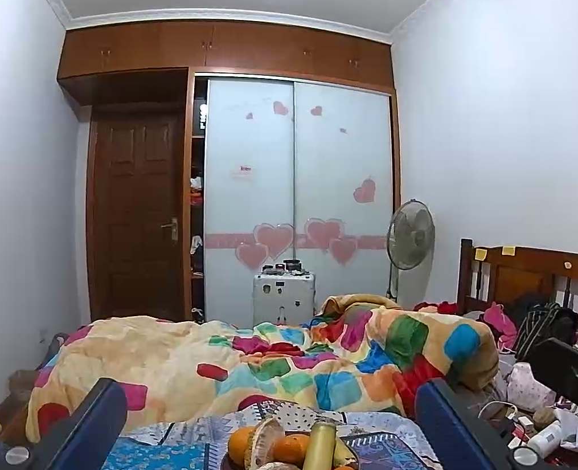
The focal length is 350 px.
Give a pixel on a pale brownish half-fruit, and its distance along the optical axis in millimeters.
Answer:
(266, 441), 400 millimeters

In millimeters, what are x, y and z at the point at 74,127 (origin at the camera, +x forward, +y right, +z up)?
(2468, -1775, 973)

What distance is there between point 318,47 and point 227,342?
2.257 meters

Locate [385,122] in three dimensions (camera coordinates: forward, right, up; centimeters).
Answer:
(254.5, 74.5, 88.4)

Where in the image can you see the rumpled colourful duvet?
[248, 363]

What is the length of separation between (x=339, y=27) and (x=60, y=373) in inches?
110.21

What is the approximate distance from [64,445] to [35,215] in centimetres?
234.8

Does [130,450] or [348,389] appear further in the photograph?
[348,389]

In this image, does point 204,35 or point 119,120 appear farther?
point 119,120

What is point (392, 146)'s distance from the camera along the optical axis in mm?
2549

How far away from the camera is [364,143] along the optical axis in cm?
250.1

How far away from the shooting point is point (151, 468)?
1.303 feet

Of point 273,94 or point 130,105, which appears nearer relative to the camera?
point 273,94

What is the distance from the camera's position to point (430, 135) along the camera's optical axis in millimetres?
2138

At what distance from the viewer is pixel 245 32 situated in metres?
2.273

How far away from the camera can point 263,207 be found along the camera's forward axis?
92.60 inches

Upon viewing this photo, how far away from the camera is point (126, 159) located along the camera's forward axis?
8.794 ft

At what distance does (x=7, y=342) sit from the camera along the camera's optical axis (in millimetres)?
1336

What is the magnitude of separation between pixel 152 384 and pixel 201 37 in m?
2.348
